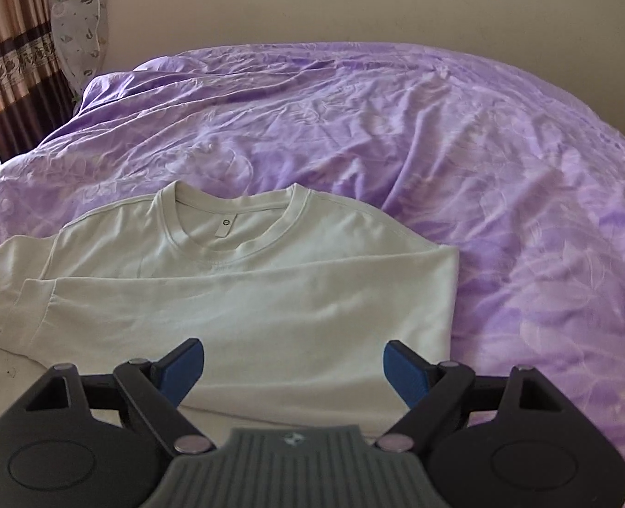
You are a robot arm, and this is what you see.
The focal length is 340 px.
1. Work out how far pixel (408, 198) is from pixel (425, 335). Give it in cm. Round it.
18 cm.
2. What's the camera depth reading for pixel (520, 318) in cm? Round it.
27 cm.
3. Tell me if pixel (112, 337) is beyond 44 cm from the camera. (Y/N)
N.
